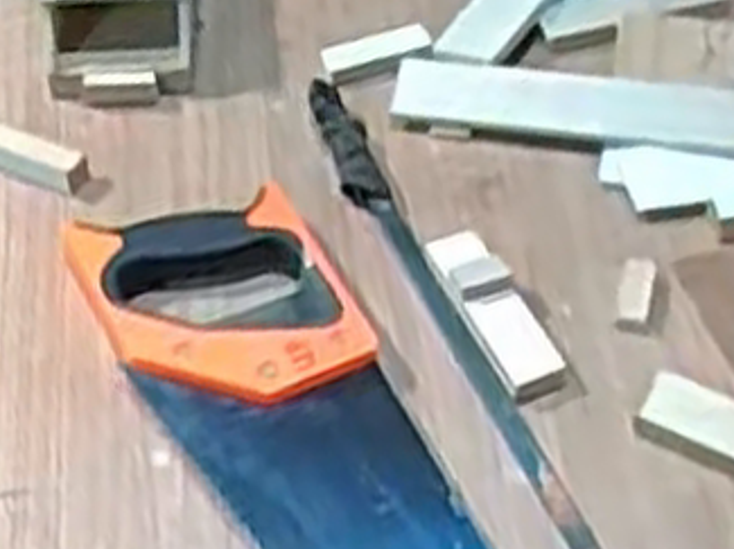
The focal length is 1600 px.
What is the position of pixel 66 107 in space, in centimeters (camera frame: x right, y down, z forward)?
(-17.6, -9.8, 92.0)

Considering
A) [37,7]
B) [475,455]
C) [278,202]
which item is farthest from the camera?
[37,7]

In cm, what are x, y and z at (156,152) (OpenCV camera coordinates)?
(-11.8, -6.8, 89.1)

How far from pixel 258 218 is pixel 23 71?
0.638 ft

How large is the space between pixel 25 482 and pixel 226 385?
107mm

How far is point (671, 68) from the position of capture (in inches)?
36.05

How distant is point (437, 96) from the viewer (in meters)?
0.902

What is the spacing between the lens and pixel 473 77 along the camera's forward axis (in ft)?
2.985

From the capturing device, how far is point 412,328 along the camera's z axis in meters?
0.800

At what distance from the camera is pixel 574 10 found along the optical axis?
37.08 inches

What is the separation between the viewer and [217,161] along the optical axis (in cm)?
86.8

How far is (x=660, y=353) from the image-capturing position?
79.0 centimetres

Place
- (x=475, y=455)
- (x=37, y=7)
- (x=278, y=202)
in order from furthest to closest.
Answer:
(x=37, y=7)
(x=278, y=202)
(x=475, y=455)

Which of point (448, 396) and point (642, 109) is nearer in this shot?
point (448, 396)

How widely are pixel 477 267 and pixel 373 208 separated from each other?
0.075 m

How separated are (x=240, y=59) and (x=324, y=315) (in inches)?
8.27

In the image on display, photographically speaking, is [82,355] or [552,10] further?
[552,10]

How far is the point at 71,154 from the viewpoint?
2.877ft

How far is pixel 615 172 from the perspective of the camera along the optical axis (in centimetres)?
87.0

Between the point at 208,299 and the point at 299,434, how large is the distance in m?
0.096

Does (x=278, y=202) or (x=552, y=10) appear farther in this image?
(x=552, y=10)

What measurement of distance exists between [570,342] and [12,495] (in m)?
0.283

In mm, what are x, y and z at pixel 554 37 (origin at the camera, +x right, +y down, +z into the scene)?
(108, -137, 929)
